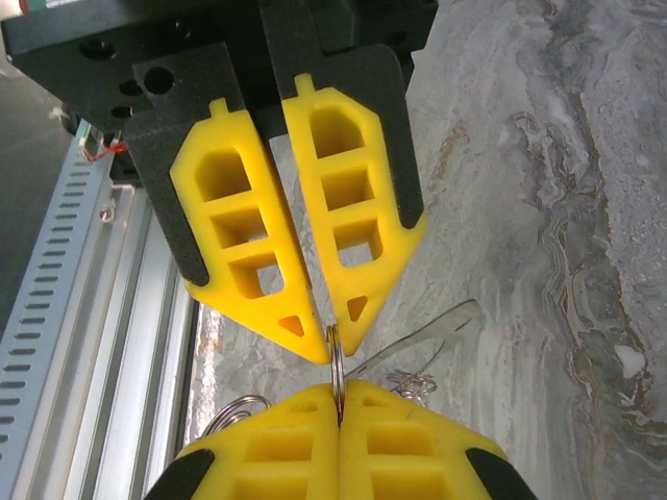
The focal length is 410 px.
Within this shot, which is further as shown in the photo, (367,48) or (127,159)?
(127,159)

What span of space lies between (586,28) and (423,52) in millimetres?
176

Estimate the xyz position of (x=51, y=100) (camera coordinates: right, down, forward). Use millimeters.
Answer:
(-275, -146, 391)

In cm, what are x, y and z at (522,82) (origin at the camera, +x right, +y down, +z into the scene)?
(18.1, -16.1, 38.8)

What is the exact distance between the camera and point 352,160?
89mm

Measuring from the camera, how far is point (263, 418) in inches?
2.94

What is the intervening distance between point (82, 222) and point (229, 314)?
0.975ft

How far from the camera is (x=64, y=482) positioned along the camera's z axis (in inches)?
9.53

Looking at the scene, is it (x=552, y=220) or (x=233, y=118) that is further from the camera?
(x=552, y=220)

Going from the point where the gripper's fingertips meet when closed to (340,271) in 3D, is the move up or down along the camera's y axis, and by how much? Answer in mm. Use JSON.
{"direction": "up", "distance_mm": 31}

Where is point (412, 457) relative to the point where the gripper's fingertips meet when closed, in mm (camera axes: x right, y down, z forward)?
(11, -4, -32)

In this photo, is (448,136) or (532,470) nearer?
(532,470)

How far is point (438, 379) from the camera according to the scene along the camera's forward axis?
26.5 centimetres

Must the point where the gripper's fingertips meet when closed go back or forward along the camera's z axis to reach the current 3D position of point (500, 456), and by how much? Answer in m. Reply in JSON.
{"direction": "back", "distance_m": 0.032}

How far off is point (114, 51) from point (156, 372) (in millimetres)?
235

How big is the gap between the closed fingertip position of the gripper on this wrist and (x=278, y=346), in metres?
0.190

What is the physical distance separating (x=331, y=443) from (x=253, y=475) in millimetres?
13

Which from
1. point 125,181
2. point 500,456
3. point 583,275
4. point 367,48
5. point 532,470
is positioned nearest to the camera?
point 500,456

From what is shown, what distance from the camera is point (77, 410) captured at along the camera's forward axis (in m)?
0.261

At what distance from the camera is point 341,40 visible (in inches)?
3.34

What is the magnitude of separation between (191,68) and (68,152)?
34.7cm

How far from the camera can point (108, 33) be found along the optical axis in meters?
0.081

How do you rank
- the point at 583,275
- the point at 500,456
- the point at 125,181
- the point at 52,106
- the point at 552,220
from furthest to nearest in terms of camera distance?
the point at 52,106 > the point at 125,181 > the point at 552,220 > the point at 583,275 > the point at 500,456

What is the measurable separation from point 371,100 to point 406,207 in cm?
2.5

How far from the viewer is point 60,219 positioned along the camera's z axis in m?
0.329

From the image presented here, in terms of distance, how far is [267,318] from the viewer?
94 millimetres

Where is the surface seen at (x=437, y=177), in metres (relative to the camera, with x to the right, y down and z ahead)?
(0.085, -0.061, 0.339)
